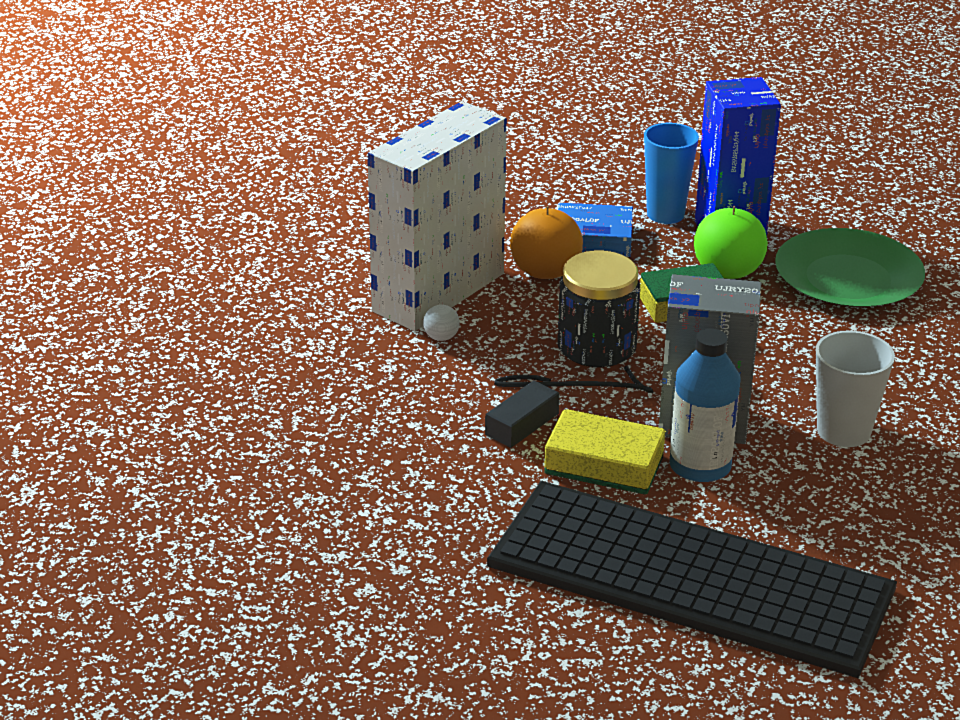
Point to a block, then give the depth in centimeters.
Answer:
(522,414), 198.1 centimeters

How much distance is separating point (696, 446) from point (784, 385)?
20.6cm

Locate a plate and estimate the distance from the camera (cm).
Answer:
[850, 266], 227.1 cm

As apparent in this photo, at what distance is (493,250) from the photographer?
2222mm

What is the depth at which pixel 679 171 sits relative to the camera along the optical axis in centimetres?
230.9

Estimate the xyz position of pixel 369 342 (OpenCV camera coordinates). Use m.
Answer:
(-0.122, -0.019, 2.139)

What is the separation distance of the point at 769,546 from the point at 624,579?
150 mm

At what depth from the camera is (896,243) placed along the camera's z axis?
2288 mm

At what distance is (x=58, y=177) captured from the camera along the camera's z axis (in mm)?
2437

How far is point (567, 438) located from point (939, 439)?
15.38 inches

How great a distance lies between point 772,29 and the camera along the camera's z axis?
9.234ft

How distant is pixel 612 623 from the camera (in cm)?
176.7

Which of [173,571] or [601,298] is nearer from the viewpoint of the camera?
[173,571]

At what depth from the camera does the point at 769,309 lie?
2201 mm

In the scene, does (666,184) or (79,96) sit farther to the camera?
(79,96)

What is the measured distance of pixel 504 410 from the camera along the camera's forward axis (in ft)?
6.516

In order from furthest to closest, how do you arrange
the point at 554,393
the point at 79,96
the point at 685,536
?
the point at 79,96, the point at 554,393, the point at 685,536

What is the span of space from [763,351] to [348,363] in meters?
0.454

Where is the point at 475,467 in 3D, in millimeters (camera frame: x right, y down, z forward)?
(-5, 108, 1956)
